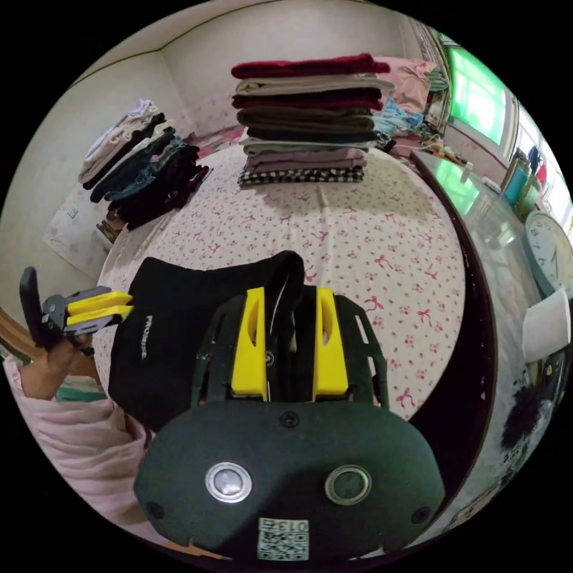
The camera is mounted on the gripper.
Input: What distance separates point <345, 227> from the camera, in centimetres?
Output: About 35.6 centimetres.
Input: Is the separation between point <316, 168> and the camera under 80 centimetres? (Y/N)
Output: Y
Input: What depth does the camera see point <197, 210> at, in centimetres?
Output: It's about 51.0 centimetres away.
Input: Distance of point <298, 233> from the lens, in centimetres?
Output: Somewhere near 37.0 centimetres.
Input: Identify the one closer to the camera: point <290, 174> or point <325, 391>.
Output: Pretty sure it's point <325, 391>.
